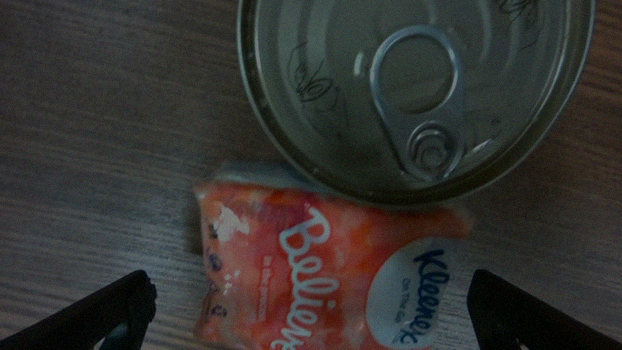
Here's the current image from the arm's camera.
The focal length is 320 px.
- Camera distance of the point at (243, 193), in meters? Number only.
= 0.077
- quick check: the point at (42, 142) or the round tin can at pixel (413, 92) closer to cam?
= round tin can at pixel (413, 92)
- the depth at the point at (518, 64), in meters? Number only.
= 0.071
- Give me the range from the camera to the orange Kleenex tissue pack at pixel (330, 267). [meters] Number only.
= 0.077
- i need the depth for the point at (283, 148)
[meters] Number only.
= 0.073
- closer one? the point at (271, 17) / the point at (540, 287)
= point at (271, 17)
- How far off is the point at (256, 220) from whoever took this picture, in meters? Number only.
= 0.075
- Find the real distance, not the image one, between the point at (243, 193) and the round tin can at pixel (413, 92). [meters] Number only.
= 0.047
